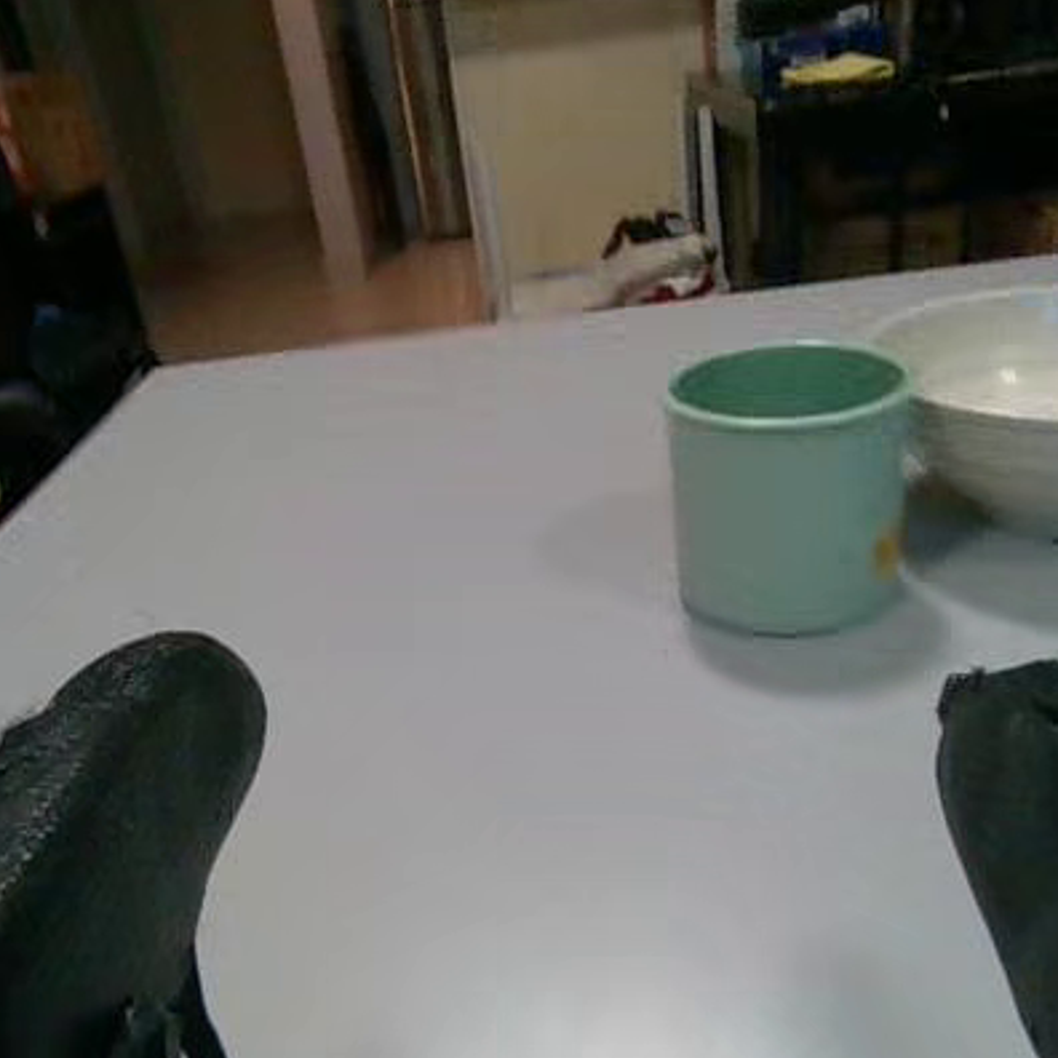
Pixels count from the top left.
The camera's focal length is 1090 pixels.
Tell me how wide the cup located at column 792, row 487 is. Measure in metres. About 0.076 metres.
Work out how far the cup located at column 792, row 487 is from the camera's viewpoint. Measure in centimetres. Approximately 33.6 centimetres.
